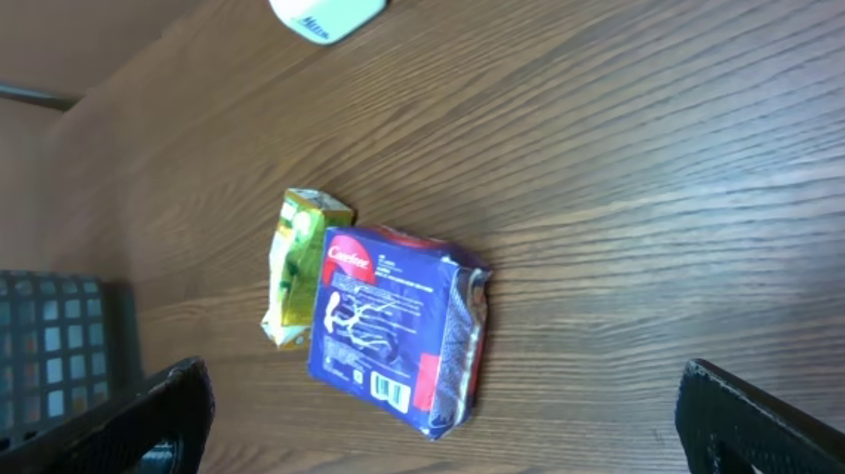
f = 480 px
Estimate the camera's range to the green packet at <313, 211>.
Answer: ~40.1cm.
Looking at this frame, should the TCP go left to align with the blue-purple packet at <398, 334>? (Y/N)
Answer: Y.
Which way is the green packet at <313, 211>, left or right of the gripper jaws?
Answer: Left.
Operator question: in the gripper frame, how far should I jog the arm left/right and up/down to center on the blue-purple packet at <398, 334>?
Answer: Left 3.0cm / down 13.6cm.
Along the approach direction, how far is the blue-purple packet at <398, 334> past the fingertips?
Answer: ~18.2cm.
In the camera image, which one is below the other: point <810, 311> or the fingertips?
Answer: The fingertips.
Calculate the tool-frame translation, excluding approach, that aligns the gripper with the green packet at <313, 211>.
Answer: Left 10.9cm / down 9.8cm.
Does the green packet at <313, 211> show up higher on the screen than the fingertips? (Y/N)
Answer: Y.
